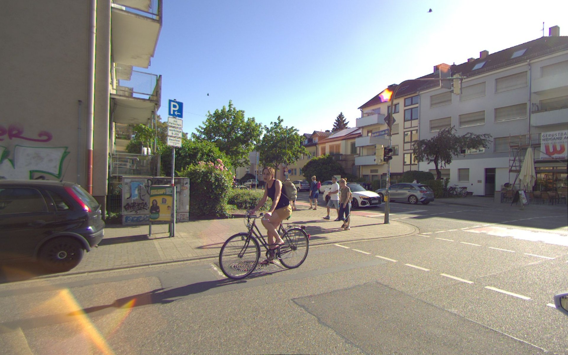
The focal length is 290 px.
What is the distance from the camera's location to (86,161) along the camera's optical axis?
8434 millimetres

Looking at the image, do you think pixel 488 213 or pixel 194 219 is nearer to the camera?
pixel 194 219

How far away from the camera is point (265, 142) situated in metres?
46.3

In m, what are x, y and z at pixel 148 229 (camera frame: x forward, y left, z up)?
(8.04, 3.79, -1.31)

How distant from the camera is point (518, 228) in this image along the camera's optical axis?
379 inches

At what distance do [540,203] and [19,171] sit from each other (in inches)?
1076

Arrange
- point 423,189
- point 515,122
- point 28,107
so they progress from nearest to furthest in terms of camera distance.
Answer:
point 28,107 → point 423,189 → point 515,122

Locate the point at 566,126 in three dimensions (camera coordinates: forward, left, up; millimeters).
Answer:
(24074, -23166, 4233)

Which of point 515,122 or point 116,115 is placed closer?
point 116,115

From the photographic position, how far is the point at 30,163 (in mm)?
7910

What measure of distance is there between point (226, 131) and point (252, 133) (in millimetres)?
3191

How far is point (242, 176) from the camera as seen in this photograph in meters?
78.0

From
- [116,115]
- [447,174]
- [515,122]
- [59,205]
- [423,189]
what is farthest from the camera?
[447,174]

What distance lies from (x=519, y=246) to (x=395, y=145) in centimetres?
3421

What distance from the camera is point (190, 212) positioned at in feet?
33.0

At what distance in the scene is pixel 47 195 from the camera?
4684mm

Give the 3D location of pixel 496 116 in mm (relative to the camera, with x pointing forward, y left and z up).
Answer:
(28655, -20693, 5998)

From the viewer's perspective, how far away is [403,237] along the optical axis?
8.13m

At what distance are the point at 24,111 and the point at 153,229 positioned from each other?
178 inches

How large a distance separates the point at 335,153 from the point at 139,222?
42.1 metres

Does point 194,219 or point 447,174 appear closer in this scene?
point 194,219

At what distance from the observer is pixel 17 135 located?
25.5 ft

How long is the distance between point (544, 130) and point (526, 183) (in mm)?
4250
